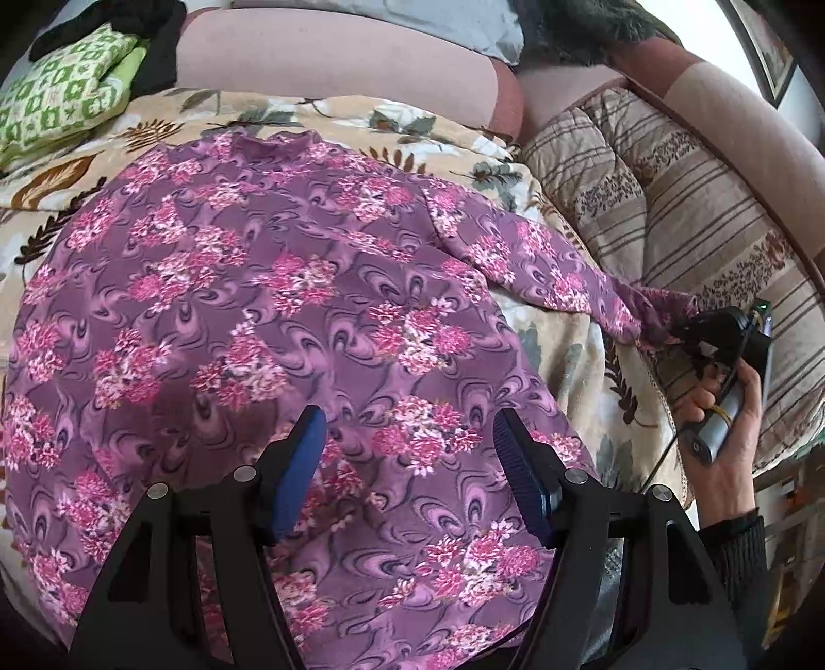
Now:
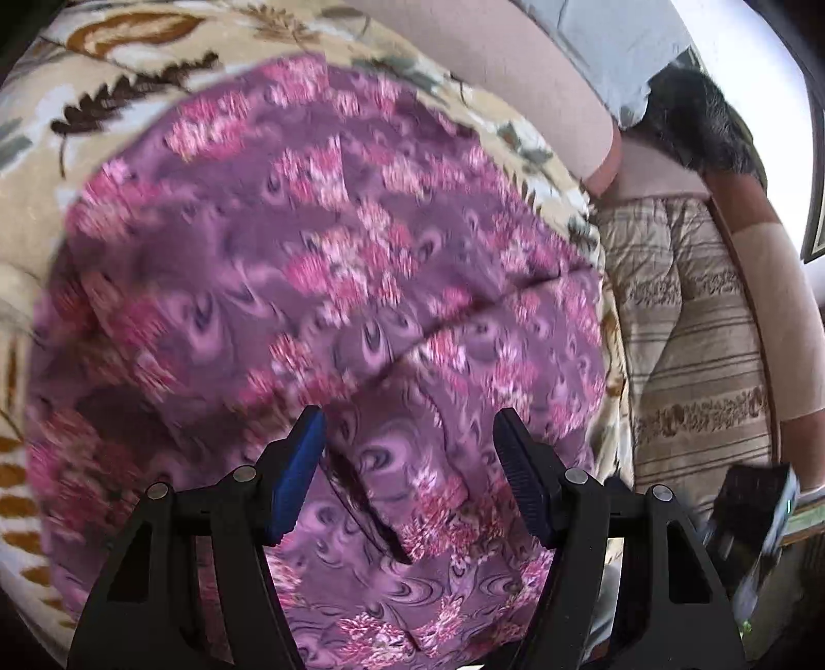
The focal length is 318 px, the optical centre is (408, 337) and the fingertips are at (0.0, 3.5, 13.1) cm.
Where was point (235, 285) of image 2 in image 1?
[98, 308]
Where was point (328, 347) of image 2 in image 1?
[151, 328]
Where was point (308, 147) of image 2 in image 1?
[151, 211]
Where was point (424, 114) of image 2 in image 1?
[247, 143]
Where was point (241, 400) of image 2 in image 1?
[94, 370]
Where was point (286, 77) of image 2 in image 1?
[137, 172]
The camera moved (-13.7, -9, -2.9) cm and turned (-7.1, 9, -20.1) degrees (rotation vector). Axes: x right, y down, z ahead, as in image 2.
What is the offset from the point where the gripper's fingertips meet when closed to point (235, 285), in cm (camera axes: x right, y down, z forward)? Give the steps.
Same point in image 1: (98, 308)
Lens distortion: too large to triangulate
Depth ≈ 12.8 cm
Right of the camera ≈ -7.9 cm
Down from the camera ≈ -2.4 cm
Offset = (right, down, depth) - fingertips = (-7.9, -2.4, 12.8) - (0.0, 3.5, 13.1) = (-7.9, -5.9, -0.3) cm
If I closed now, would that point be between the fingertips? no
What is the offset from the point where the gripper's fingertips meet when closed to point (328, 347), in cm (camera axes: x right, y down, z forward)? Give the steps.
Same point in image 1: (151, 328)
Lens distortion: too large to triangulate
Depth ≈ 15.4 cm
Right of the camera = (x - centre x) · depth / focal length = (328 - 408) · 15.4 / 318 = -3.9 cm
Down from the camera = (y - centre y) · depth / focal length = (347 - 337) · 15.4 / 318 = 0.5 cm
Offset = (right, down, depth) - fingertips = (-3.9, 0.5, 15.4) - (0.0, 3.5, 13.1) = (-3.9, -3.0, 2.3) cm
If I closed now, would that point be between the fingertips? no
